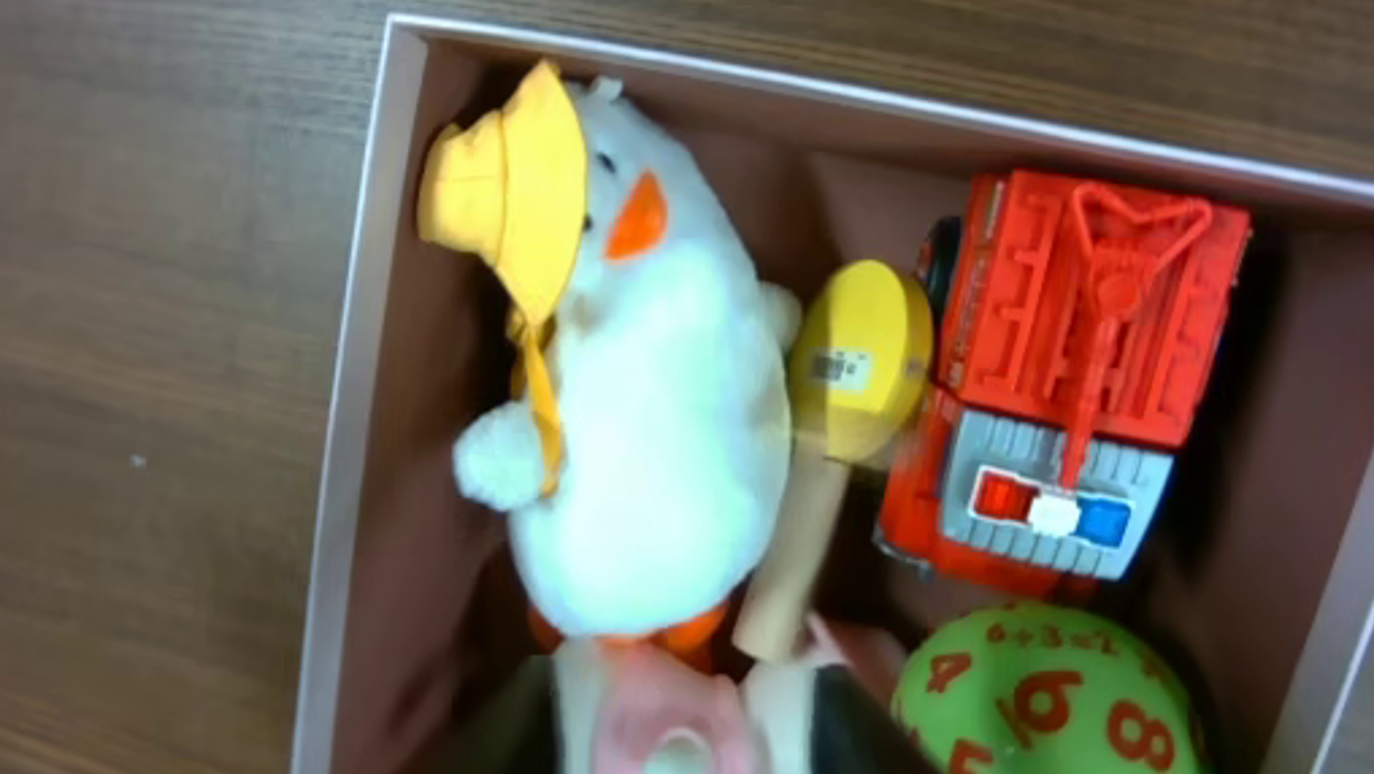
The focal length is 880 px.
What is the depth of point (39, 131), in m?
0.283
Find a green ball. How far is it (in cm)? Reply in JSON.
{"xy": [1039, 702], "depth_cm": 16.7}
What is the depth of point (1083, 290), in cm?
16.2
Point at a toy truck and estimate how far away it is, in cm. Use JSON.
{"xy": [1099, 261], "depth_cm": 15.9}
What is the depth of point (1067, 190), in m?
0.162
